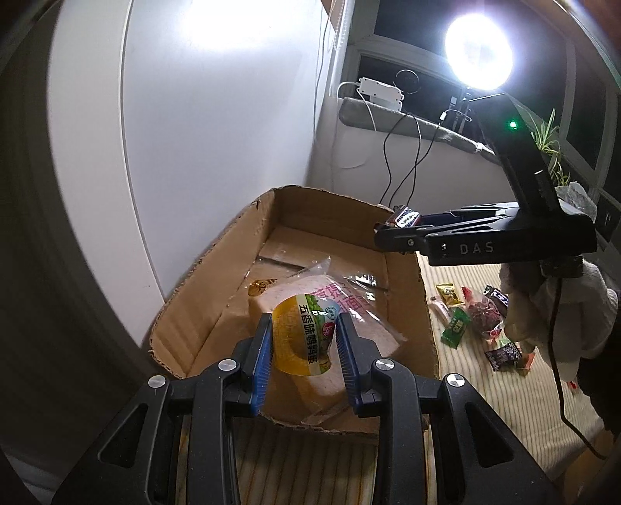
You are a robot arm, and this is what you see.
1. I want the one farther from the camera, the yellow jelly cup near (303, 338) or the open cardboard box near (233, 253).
It would be the open cardboard box.
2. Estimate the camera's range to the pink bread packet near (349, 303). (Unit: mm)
That's 175 millimeters.
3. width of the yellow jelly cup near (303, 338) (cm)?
That'd be about 2.9 centimeters.
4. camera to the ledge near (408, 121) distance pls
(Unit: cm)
Close to 52.5 centimeters.
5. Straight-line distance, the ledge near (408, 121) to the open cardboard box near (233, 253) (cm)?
About 58.7 centimeters.
